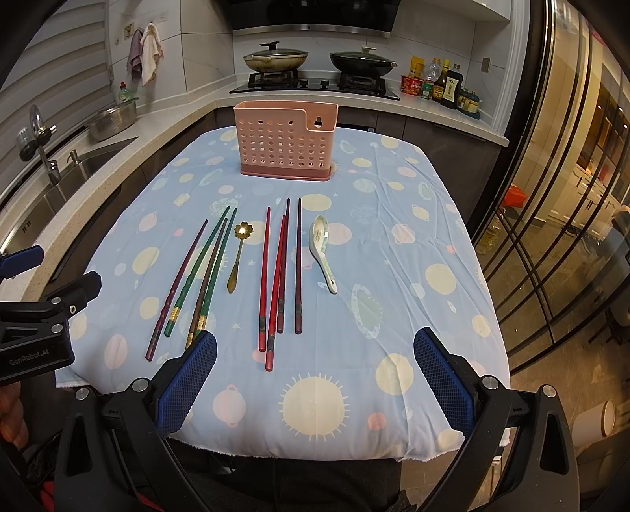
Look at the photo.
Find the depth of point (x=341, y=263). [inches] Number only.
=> 13.0
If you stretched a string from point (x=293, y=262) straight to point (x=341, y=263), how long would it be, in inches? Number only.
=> 2.6
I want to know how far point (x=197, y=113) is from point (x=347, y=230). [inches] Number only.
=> 30.3
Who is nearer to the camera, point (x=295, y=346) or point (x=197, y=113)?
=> point (x=295, y=346)
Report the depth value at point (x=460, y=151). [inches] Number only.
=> 34.8
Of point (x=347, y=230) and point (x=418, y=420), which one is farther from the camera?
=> point (x=347, y=230)
